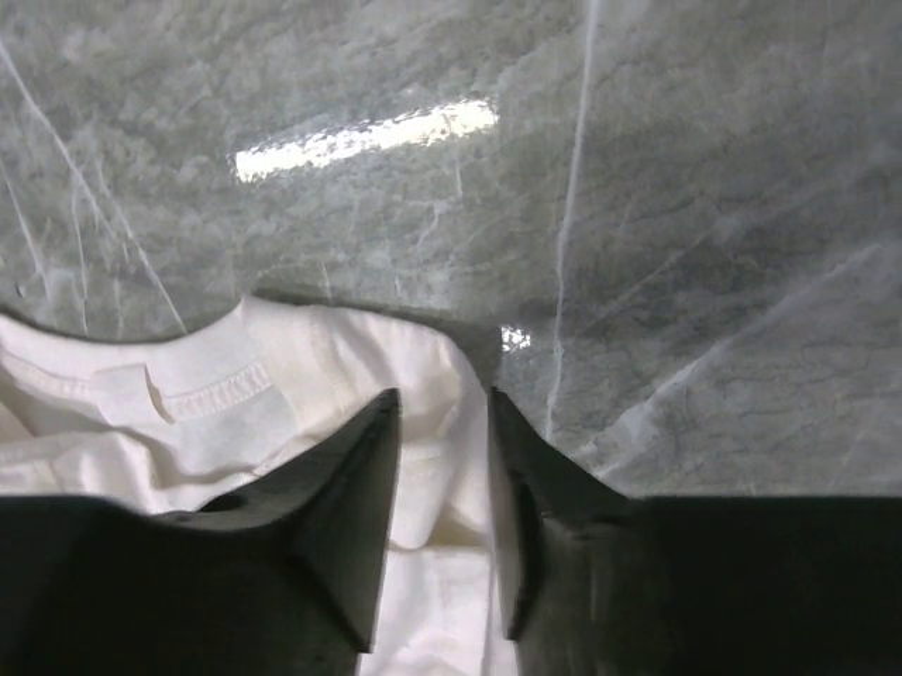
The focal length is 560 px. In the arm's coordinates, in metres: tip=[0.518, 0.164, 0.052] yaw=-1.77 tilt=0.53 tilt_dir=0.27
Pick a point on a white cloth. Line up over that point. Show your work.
White cloth: pixel (161, 426)
Where the gripper would land: (471, 356)
Gap right in the image ≈ -0.126 m
Gap up in the image ≈ -0.043 m
Image right, in the arm's axes = (cos(yaw), sin(yaw)) = (cos(-1.77), sin(-1.77)) = (-0.198, -0.980)
Image up, in the arm's axes = (-sin(yaw), cos(yaw)) = (0.980, -0.198)
Move = gap right * image right + gap up * image up = -0.126 * (-0.198, -0.980) + (-0.043) * (0.980, -0.198) = (-0.017, 0.132) m
New position = tip + move = (0.518, 0.164) + (-0.017, 0.132) = (0.501, 0.296) m
Length of the move = sqrt((-0.017)^2 + 0.132^2) = 0.133 m
Lined up before moving (within 0.02 m)? 0.133 >= 0.02, so no
